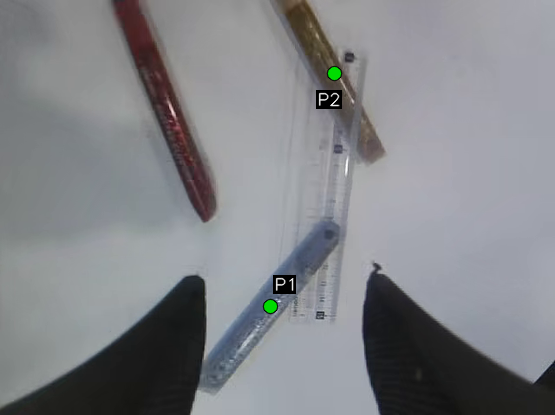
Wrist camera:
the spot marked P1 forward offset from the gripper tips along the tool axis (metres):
0.115
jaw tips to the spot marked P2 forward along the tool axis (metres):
0.142
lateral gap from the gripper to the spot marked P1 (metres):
left 0.008
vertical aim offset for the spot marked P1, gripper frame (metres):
down 0.084
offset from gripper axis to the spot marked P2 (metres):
right 0.028, up 0.050
